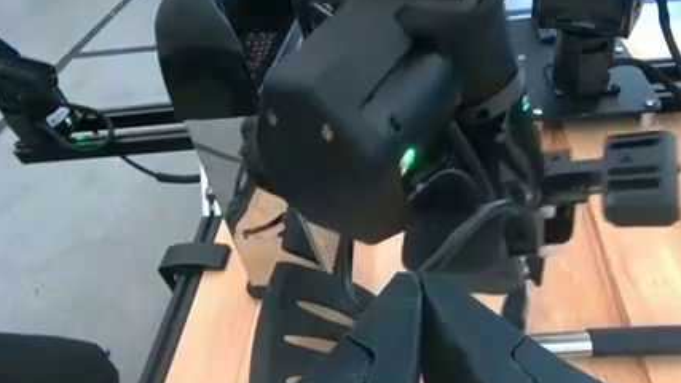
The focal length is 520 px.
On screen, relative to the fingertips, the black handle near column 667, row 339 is lower.
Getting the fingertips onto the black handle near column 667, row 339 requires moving 7.0 inches to the right, 5.6 inches down and 7.2 inches forward.
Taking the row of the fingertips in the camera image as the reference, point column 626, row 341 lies below it.
